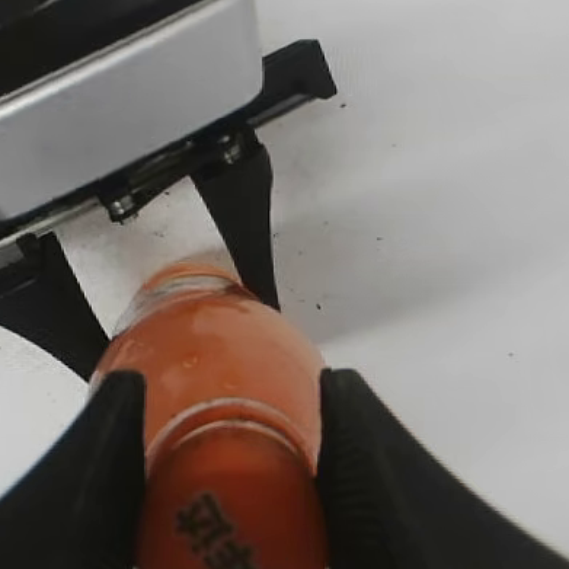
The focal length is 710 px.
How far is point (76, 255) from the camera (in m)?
0.338
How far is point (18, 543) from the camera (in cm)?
7.2
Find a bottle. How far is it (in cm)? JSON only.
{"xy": [230, 559], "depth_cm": 10.3}
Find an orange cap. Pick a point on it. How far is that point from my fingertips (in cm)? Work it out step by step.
Where the fingertips would meet: pixel (235, 427), depth ≈ 12.1 cm
Orange cap: pixel (233, 530), depth ≈ 10.3 cm
Forward = object depth − fingertip depth = 10.3 − 12.1 = -1.8 cm
Right of the fingertips ≈ 0.0 cm
Down from the fingertips ≈ 1.1 cm
Distance = √(forward² + right² + down²) = √((-1.8)² + 0.0² + 1.1²) = 2.1 cm
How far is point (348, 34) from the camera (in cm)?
34.6
